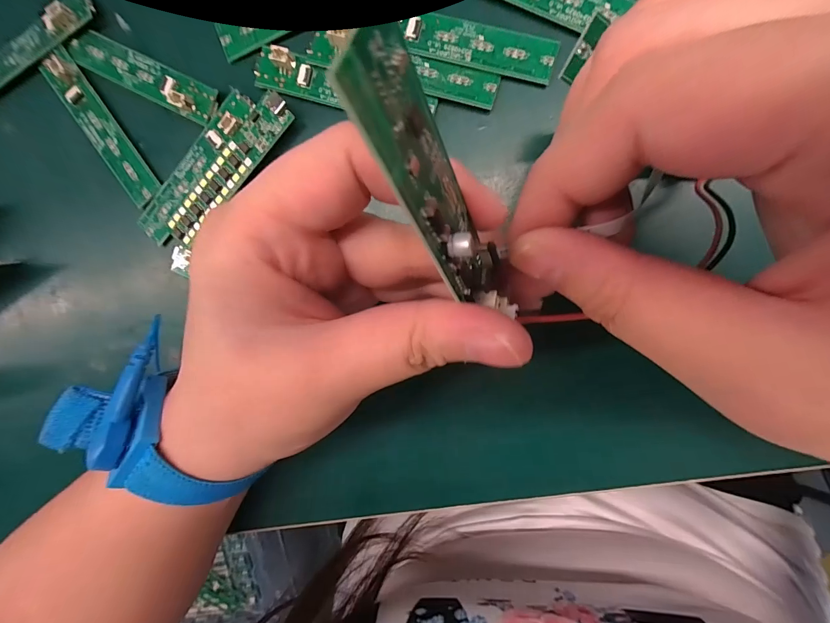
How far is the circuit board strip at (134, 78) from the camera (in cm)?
17.1
